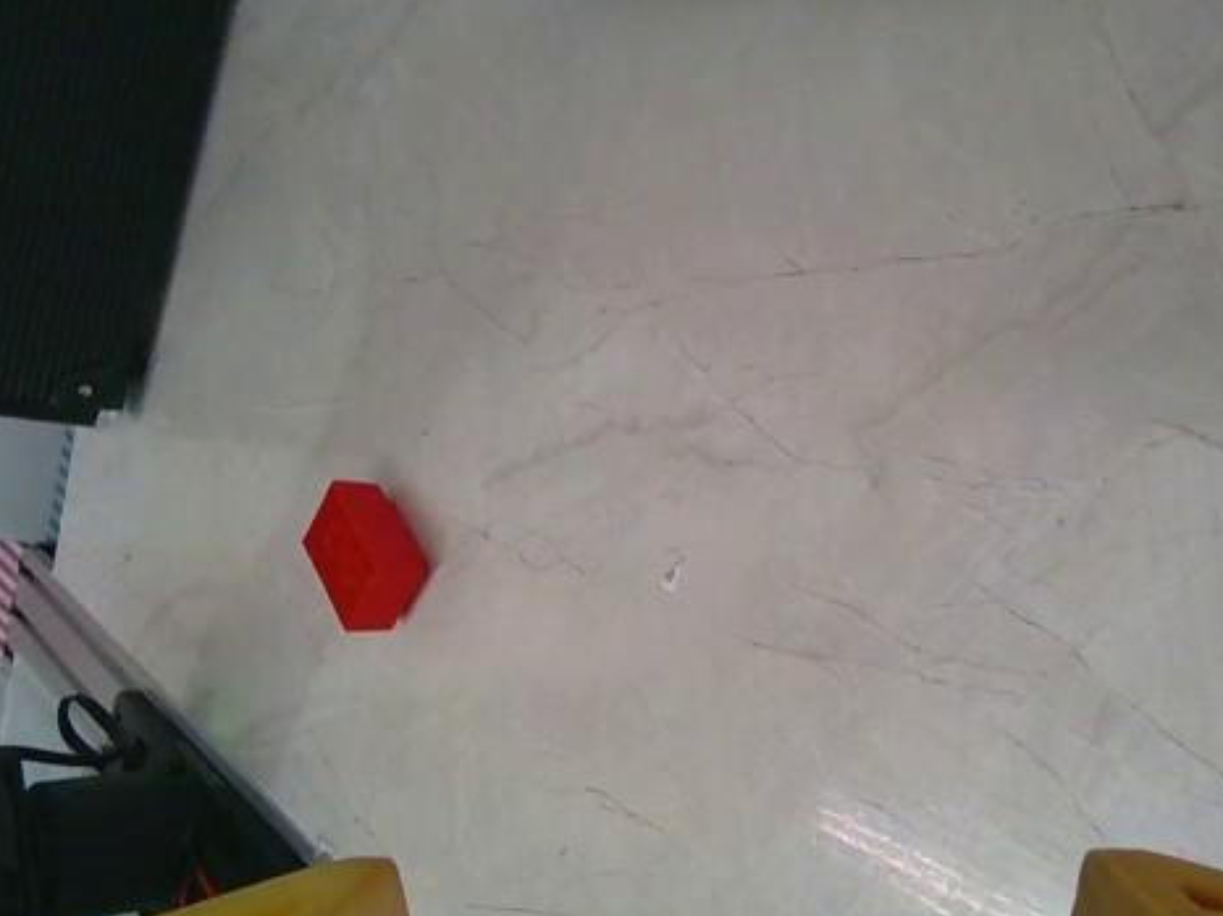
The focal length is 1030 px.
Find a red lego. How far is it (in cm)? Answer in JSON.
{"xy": [360, 544], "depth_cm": 36.4}
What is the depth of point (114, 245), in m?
0.523
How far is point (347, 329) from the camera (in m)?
0.425
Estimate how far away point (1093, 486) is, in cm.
21.9
